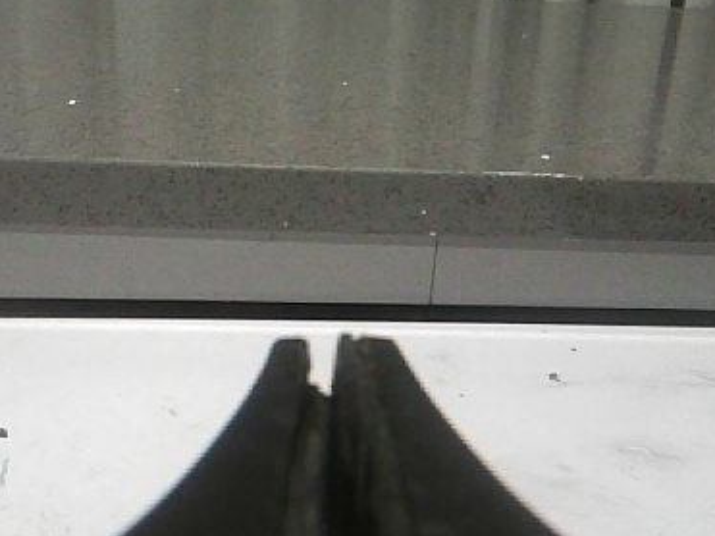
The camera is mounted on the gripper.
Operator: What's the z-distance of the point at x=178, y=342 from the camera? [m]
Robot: 0.528
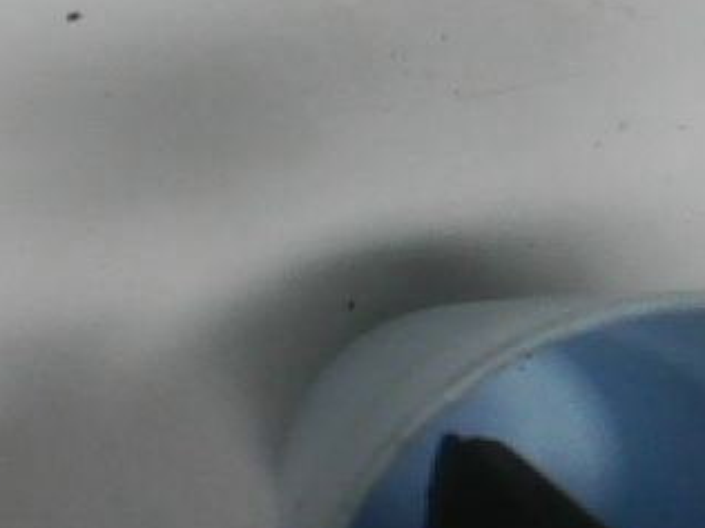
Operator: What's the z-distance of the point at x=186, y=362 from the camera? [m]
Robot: 0.173
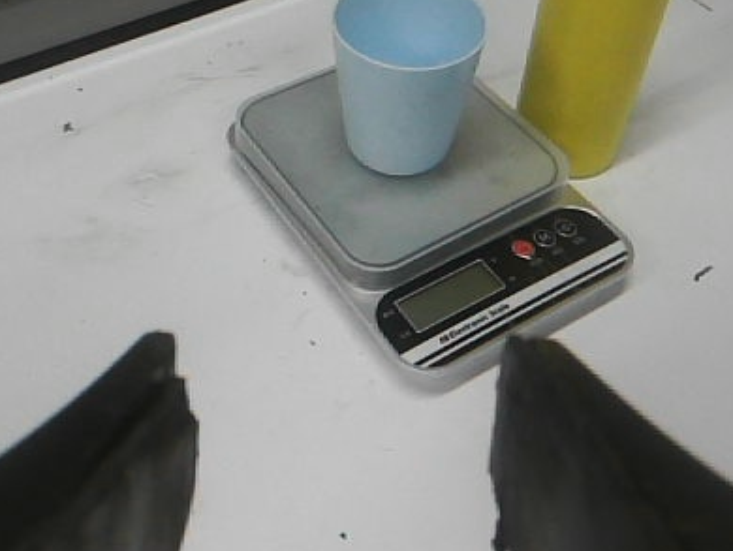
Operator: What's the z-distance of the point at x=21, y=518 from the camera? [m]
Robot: 0.076
